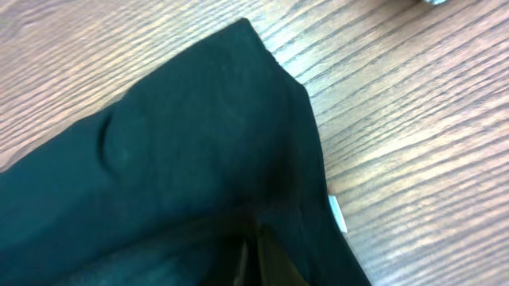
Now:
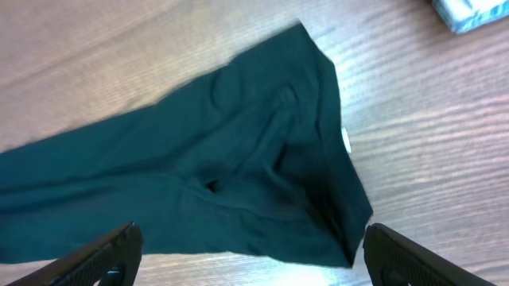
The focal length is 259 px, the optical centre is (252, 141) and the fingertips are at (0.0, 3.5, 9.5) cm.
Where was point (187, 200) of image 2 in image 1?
out of view
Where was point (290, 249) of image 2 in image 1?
out of view
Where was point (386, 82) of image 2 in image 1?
[341, 95]
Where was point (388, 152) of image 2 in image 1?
[368, 207]
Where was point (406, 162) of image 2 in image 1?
[399, 216]
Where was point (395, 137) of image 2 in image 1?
[374, 181]
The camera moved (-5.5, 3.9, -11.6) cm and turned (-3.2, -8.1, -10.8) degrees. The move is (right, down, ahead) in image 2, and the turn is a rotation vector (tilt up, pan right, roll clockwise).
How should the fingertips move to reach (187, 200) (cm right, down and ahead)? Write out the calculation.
Same point in image 1: out of view, so can't triangulate
Estimated depth ~ 32.8 cm
Right of the camera = (x - centre x) * depth / focal length = (187 - 252) * 32.8 / 259 = -8.2 cm
Down from the camera = (y - centre y) * depth / focal length = (200 - 141) * 32.8 / 259 = 7.5 cm
Offset = (right, down, depth) - fingertips = (-8.2, 7.5, 32.8) - (0.0, 3.5, 9.5) = (-8.2, 4.0, 23.3) cm
Between the fingers? no
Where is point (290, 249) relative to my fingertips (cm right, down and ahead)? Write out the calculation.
Same point in image 1: out of view, so can't triangulate
Estimated depth ~ 30.2 cm
Right of the camera = (x - centre x) * depth / focal length = (290 - 252) * 30.2 / 259 = 4.4 cm
Down from the camera = (y - centre y) * depth / focal length = (249 - 141) * 30.2 / 259 = 12.6 cm
Offset = (right, down, depth) - fingertips = (4.4, 12.6, 30.2) - (0.0, 3.5, 9.5) = (4.4, 9.1, 20.7) cm
Between the fingers? no
